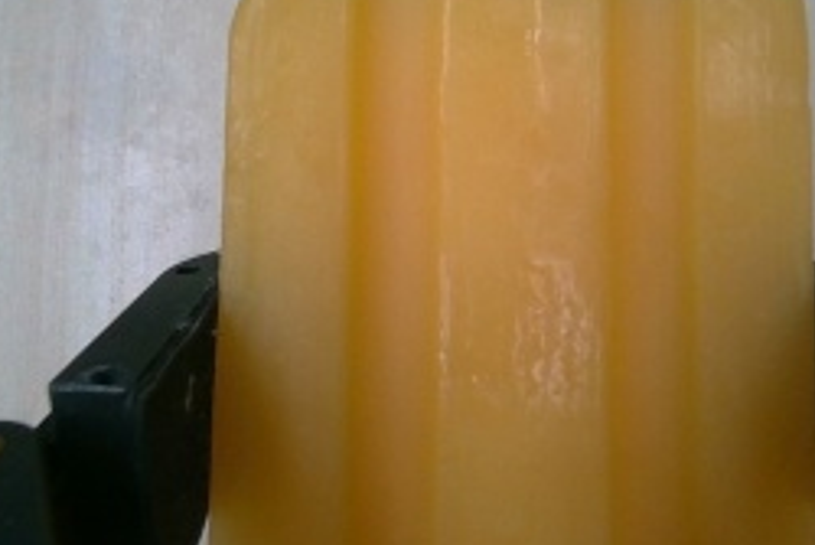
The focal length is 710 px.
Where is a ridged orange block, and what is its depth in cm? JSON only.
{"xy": [516, 406], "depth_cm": 7.6}
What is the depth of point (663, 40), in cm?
8.3
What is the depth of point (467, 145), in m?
0.079
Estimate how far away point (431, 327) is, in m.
0.077
